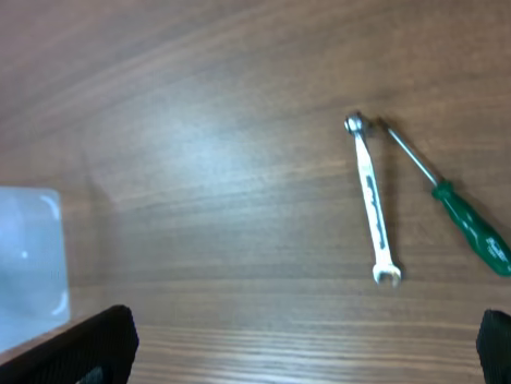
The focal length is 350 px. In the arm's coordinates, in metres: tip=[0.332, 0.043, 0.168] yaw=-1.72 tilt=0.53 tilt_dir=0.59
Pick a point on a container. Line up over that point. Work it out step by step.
Container: at (15, 290)
Going straight down, the gripper lands at: (397, 233)
Offset right in the image ≈ -0.377 m
Offset up in the image ≈ -0.078 m
Image right, in the arm's axes = (cos(yaw), sin(yaw)) = (cos(-1.72), sin(-1.72)) = (-0.149, -0.989)
Image up, in the arm's axes = (-sin(yaw), cos(yaw)) = (0.989, -0.149)
Move = offset right × image right + offset up × image up = -0.377 × (-0.149, -0.989) + (-0.078) × (0.989, -0.149) = (-0.021, 0.384) m
Goal = tip + move = (0.332, 0.043) + (-0.021, 0.384) = (0.311, 0.427) m
Distance to move = √((-0.021)² + 0.384²) = 0.385 m
Lined up before the move (within 0.02 m)? 0.385 ≥ 0.02, so no
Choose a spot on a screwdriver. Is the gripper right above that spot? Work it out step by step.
Screwdriver: at (487, 243)
Going straight down, the gripper lands at: (397, 233)
Offset right in the image ≈ 0.059 m
Offset up in the image ≈ 0.000 m
Image right, in the arm's axes = (cos(yaw), sin(yaw)) = (cos(-1.72), sin(-1.72)) = (-0.149, -0.989)
Image up, in the arm's axes = (-sin(yaw), cos(yaw)) = (0.989, -0.149)
Move = offset right × image right + offset up × image up = 0.059 × (-0.149, -0.989) + 0.000 × (0.989, -0.149) = (-0.009, -0.058) m
Goal = tip + move = (0.332, 0.043) + (-0.009, -0.058) = (0.323, -0.015) m
Distance to move = √((-0.009)² + (-0.058)²) = 0.059 m
Lined up (within 0.02 m)? 0.059 ≥ 0.02, so no
